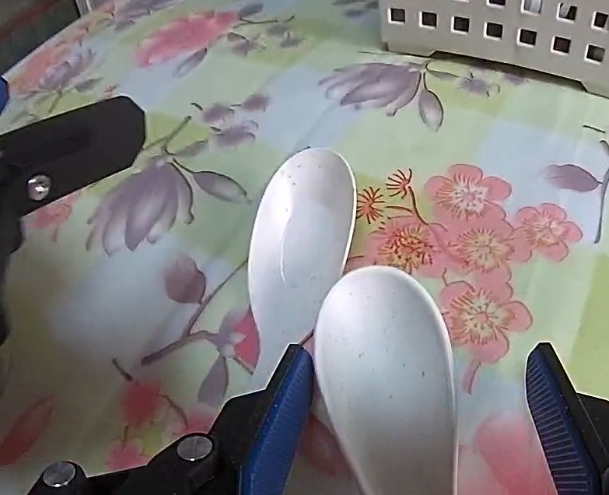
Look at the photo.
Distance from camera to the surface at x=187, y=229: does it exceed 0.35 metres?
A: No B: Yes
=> A
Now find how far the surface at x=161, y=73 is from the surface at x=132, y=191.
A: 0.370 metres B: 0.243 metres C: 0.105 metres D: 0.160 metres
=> C
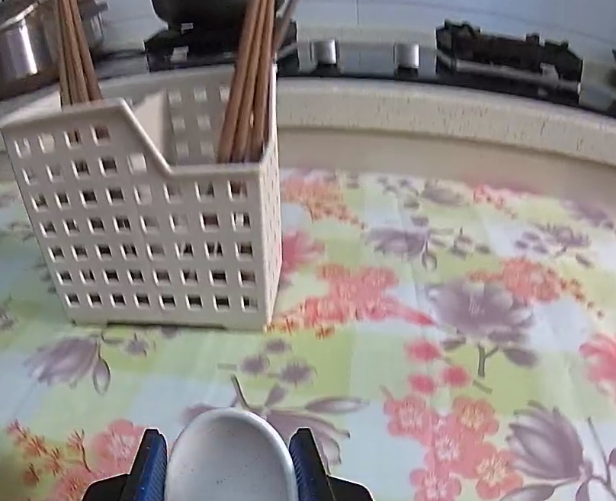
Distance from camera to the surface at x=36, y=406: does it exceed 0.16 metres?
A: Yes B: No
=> A
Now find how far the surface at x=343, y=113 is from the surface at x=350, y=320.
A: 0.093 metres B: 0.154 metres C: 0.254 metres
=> C
